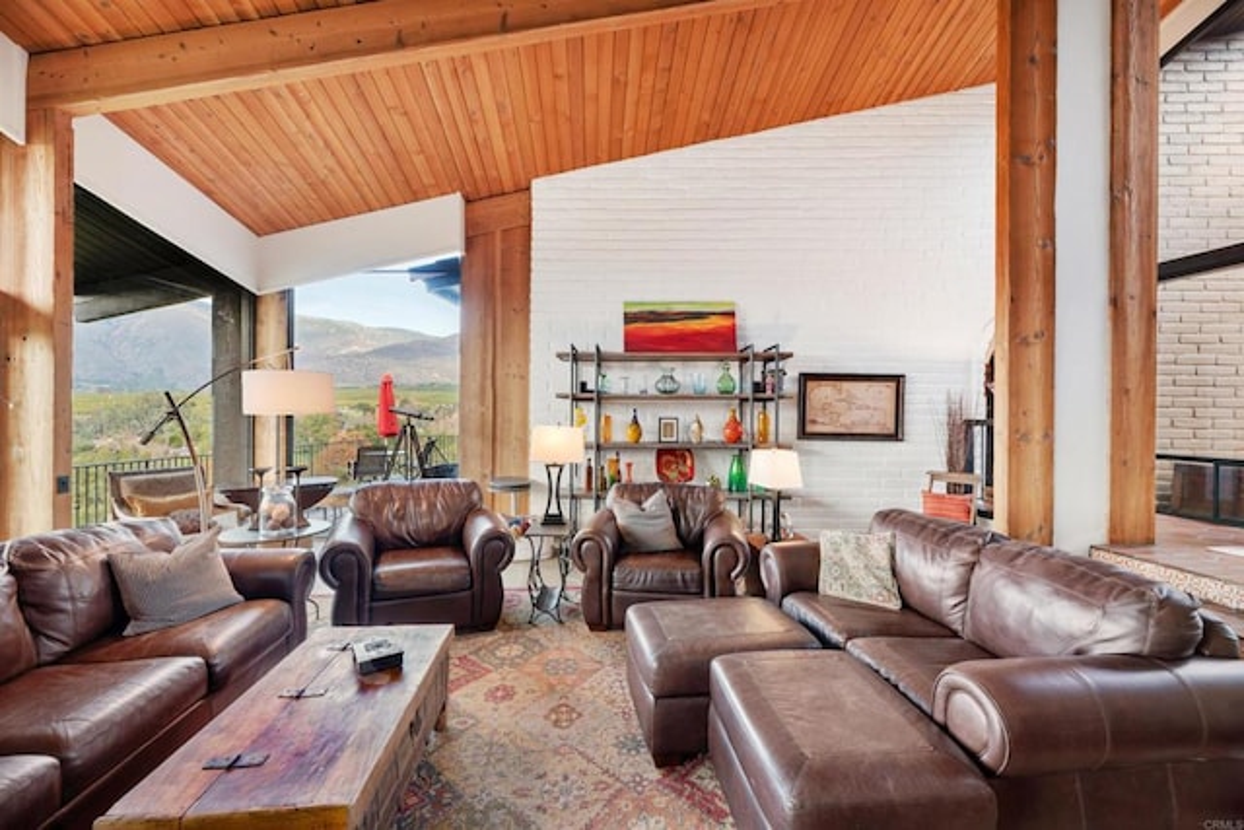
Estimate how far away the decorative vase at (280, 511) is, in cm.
310.5
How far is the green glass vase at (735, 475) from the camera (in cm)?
453.1
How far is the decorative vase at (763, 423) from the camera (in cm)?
451.6
